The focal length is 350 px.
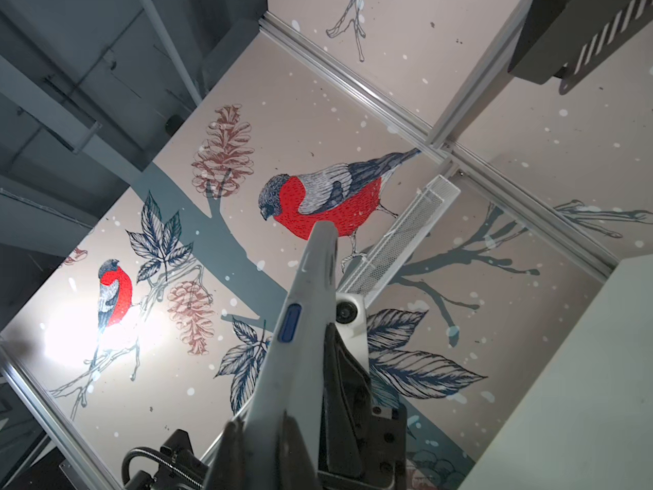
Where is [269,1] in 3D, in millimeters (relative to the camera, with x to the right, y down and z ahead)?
(-147, -573, 856)

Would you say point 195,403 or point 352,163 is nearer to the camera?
point 195,403

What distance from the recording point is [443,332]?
81.8cm

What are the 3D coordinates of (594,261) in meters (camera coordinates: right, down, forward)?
(0.530, 0.030, 0.831)

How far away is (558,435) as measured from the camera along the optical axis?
609 mm

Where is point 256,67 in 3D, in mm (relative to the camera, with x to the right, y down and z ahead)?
(-188, -437, 890)

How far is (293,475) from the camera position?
0.242 feet

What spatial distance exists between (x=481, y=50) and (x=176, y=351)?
2.687 ft

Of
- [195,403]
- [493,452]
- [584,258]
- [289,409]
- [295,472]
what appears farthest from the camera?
[584,258]

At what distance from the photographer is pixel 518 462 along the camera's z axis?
0.63 m

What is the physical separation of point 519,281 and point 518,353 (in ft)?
0.47

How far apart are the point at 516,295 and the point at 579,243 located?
0.15 meters

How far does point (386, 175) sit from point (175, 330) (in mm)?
608

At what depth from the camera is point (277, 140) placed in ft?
2.84

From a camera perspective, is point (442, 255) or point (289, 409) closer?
point (289, 409)

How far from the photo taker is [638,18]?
346 millimetres

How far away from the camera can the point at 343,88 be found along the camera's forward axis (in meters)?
0.88

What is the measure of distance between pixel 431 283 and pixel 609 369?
0.30 m

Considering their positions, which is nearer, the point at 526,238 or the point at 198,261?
the point at 198,261

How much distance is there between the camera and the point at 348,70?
2.841 feet

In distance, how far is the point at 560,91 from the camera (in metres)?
0.43

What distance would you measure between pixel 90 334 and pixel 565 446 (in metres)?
0.93

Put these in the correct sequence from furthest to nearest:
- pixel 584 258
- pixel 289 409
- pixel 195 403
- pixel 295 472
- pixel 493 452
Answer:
pixel 584 258 → pixel 195 403 → pixel 493 452 → pixel 289 409 → pixel 295 472
